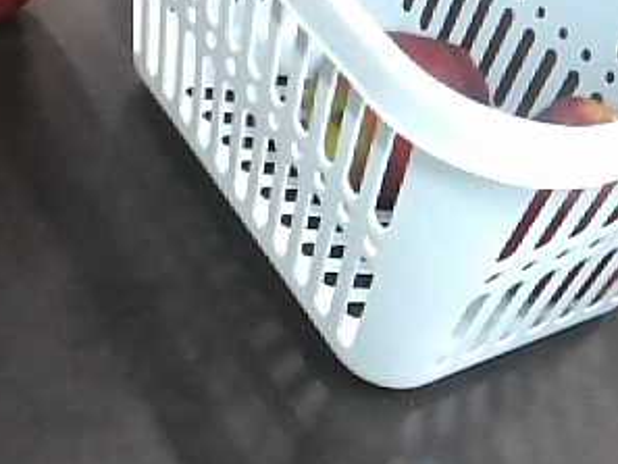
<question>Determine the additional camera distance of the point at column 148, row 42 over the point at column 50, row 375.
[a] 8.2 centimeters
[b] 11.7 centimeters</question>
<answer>[a]</answer>
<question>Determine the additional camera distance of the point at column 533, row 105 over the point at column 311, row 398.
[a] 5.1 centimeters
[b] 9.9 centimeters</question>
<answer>[b]</answer>
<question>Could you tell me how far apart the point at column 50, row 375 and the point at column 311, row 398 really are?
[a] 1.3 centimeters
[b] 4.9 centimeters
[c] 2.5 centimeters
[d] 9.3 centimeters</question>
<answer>[d]</answer>
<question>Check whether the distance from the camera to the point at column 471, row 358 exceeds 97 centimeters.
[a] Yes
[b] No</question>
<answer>[b]</answer>
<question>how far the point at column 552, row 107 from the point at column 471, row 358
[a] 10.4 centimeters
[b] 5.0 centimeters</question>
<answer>[a]</answer>
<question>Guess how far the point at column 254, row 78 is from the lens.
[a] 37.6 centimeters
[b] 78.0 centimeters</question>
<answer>[a]</answer>
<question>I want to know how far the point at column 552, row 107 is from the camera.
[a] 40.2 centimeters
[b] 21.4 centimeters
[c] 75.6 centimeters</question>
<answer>[a]</answer>
